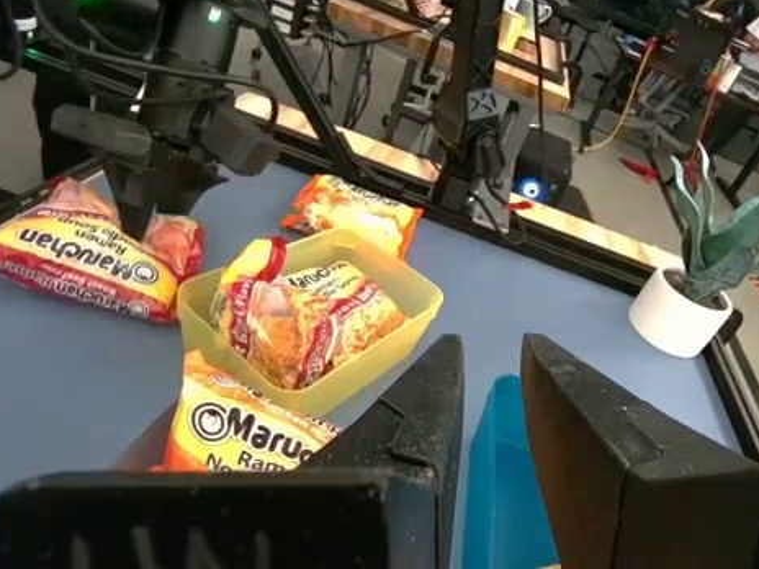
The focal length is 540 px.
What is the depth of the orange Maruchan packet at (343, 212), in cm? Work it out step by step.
Physical size: about 13.5 cm
Edges: (296, 197), (411, 235)
Apparent size = sqrt((411 - 296)^2 + (235 - 197)^2) = 121 px
Depth = focal length * physical size / apparent size = 540 * 13.5 / 121 = 60.2 cm
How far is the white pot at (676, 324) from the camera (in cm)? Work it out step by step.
Physical size: about 9.5 cm
Edges: (644, 288), (712, 336)
Apparent size = sqrt((712 - 644)^2 + (336 - 288)^2) = 83 px
Depth = focal length * physical size / apparent size = 540 * 9.5 / 83 = 61.8 cm
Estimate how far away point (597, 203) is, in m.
3.20
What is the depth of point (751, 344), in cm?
256.2
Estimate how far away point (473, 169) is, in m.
0.67
